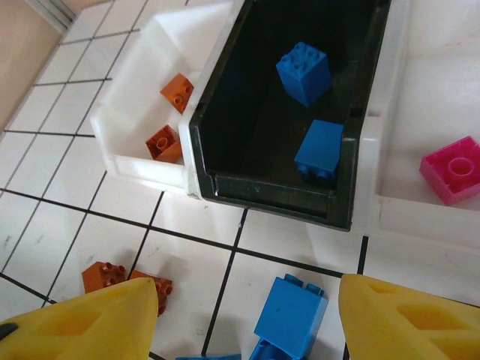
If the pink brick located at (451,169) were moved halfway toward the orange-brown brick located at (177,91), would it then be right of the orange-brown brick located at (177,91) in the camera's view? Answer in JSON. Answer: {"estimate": "yes"}
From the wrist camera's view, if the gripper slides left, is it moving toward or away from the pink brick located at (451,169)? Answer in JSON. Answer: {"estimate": "away from"}
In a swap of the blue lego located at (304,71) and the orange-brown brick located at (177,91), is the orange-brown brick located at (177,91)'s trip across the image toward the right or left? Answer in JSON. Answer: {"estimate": "right"}
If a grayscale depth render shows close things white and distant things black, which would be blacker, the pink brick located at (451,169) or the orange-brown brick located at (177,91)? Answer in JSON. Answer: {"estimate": "the orange-brown brick"}
